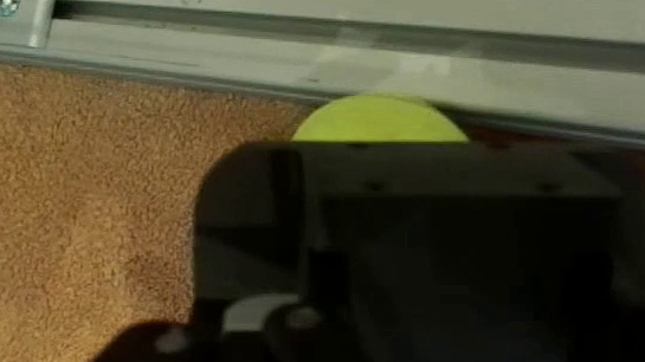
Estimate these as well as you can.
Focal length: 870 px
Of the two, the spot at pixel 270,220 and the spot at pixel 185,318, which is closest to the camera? The spot at pixel 270,220.
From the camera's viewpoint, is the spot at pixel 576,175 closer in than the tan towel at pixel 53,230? Yes.
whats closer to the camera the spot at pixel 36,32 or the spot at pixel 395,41 The spot at pixel 395,41.
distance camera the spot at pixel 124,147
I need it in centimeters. Approx. 37.1 centimeters.
